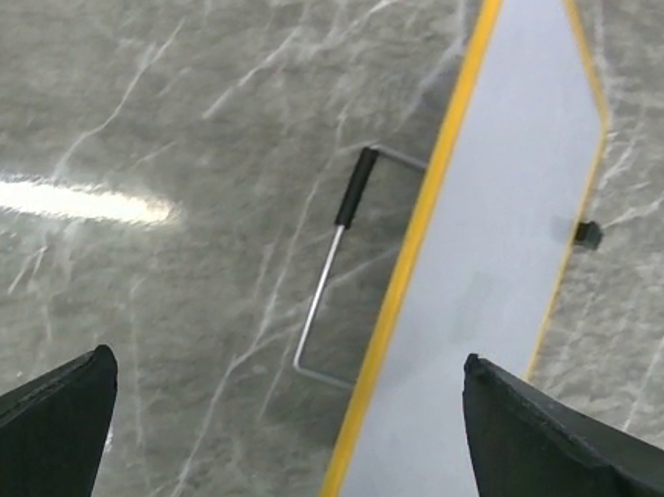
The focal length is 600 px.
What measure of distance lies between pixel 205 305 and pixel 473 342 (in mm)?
158

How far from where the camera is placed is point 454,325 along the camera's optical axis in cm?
27.5

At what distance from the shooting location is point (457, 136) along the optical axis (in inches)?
9.26

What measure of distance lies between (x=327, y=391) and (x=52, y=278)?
177mm

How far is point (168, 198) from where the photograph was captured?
13.88 inches

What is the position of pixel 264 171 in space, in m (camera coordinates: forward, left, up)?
(0.370, 0.041, 0.047)

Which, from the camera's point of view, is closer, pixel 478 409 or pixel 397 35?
pixel 478 409

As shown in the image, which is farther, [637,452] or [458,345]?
[458,345]

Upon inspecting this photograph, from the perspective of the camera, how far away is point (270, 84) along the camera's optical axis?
0.37m

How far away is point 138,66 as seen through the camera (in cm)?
35.1

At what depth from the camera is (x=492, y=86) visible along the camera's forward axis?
251mm

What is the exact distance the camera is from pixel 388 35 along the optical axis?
1.300ft

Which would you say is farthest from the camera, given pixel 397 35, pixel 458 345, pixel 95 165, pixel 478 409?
pixel 397 35

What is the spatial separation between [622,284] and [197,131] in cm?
31.8

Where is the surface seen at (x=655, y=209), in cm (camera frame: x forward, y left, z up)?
(45.2, -24.0, 2.8)

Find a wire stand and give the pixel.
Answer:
(318, 293)

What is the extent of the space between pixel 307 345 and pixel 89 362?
249mm

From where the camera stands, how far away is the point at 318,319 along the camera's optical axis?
37.5 centimetres
